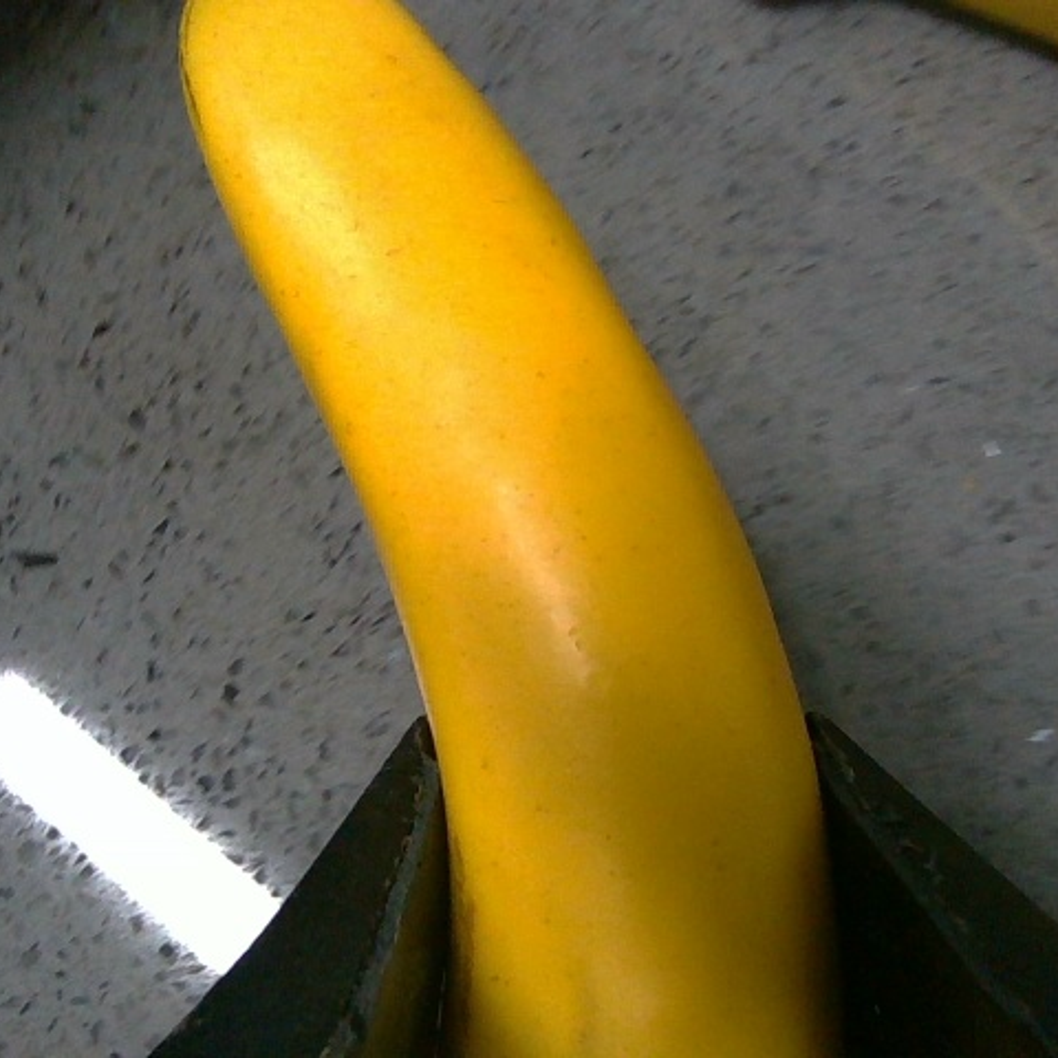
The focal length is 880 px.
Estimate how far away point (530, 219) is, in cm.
8.5
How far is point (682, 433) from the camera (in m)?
0.084
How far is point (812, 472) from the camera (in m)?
0.139
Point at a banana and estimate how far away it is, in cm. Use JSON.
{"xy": [538, 574], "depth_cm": 7.5}
